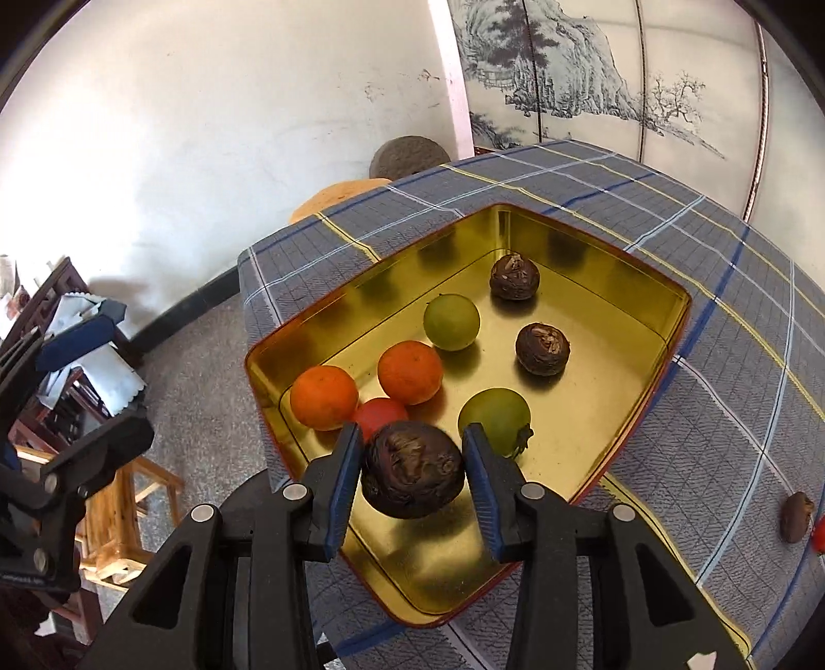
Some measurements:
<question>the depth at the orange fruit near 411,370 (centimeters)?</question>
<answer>approximately 17.0 cm</answer>
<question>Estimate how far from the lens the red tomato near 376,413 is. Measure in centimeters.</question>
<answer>approximately 15.8 cm</answer>
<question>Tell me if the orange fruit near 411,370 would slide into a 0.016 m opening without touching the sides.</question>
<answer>no</answer>
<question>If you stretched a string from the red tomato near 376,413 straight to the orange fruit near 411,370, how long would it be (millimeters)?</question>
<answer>approximately 30 mm</answer>
